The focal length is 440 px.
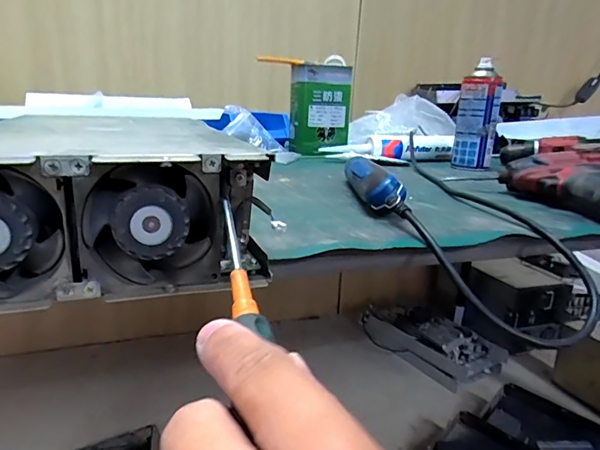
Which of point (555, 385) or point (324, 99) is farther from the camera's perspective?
point (555, 385)

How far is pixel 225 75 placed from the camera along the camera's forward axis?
152.5 cm

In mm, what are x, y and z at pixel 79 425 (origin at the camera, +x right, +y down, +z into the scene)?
(-563, 512, 1094)

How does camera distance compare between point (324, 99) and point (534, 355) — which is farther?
point (534, 355)

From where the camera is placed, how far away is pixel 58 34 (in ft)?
4.129

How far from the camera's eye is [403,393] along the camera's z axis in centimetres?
137.7

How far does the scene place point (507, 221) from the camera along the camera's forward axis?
450mm

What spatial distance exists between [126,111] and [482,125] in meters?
0.661

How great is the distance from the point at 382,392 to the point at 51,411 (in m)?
0.940

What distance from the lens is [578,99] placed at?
183.9 cm

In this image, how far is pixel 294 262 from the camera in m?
0.346

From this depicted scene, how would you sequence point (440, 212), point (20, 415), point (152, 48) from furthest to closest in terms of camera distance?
point (152, 48), point (20, 415), point (440, 212)

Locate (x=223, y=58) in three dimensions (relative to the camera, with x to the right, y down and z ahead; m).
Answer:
(-0.263, -0.570, 1.491)

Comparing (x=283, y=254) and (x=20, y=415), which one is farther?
(x=20, y=415)

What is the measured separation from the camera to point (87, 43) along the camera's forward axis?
4.229ft

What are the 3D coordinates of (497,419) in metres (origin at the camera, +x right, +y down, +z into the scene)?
(0.509, 0.505, 1.166)

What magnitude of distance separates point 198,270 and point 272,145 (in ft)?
2.128

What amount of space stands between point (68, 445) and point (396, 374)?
38.26 inches

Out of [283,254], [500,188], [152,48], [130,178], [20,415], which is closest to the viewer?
[130,178]

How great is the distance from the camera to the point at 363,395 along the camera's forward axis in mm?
1364

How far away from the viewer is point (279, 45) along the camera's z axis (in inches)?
60.21

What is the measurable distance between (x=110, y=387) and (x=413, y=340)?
0.949m

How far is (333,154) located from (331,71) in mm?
157
